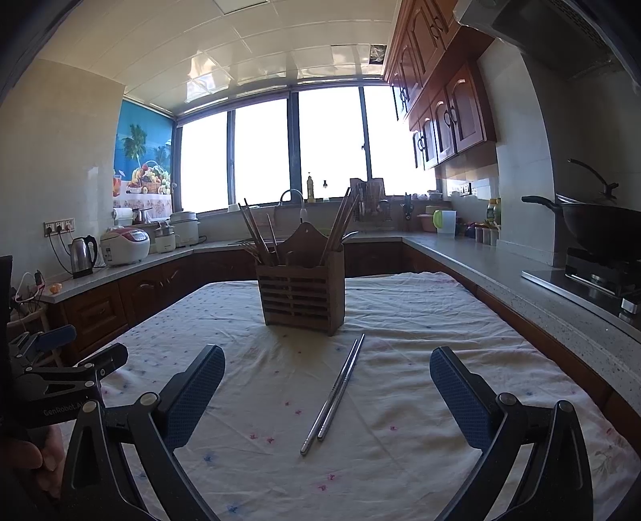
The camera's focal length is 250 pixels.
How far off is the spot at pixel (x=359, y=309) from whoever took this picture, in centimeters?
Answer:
It's about 50.3 cm away.
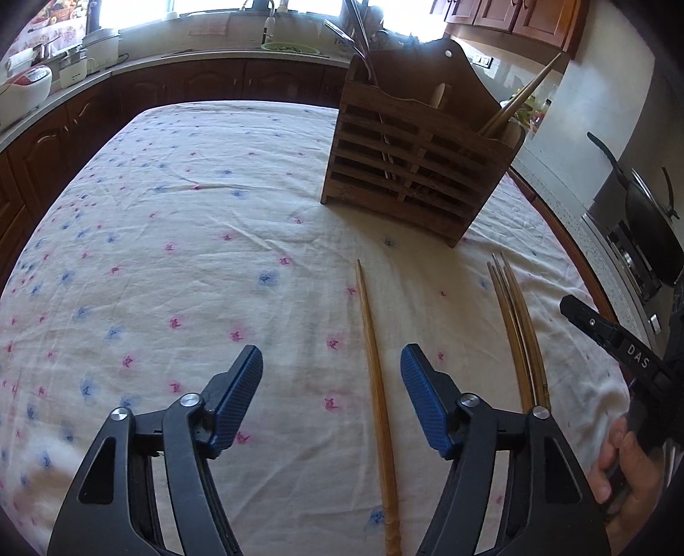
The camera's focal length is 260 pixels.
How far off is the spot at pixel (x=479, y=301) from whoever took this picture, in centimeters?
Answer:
It's about 20.4 cm away.
